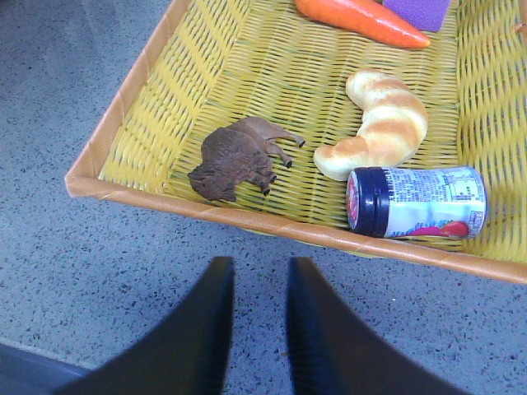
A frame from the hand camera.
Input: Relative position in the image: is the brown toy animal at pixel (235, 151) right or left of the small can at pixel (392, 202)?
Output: Left.
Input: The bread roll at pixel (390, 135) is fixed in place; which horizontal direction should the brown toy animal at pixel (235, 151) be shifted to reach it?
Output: Right.
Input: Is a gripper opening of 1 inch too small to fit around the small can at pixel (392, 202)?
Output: Yes.
